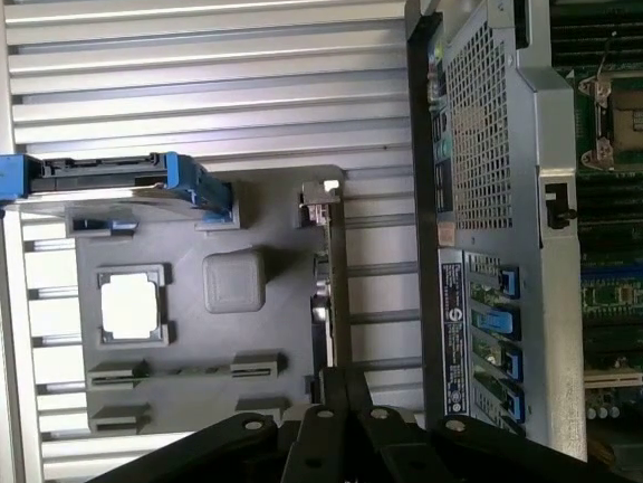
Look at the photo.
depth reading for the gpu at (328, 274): 280 mm
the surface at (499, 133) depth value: 228 mm
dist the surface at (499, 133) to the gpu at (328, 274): 127 mm
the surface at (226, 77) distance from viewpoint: 359 mm
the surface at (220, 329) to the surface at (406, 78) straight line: 252 mm
